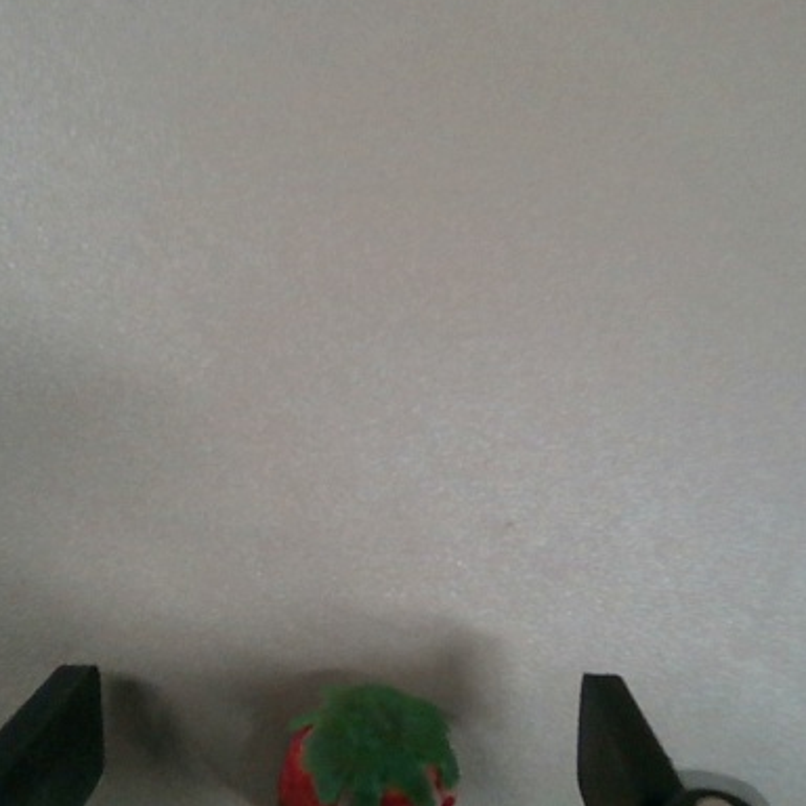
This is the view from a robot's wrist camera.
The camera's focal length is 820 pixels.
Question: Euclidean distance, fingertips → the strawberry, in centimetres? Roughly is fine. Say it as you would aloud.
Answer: Three centimetres

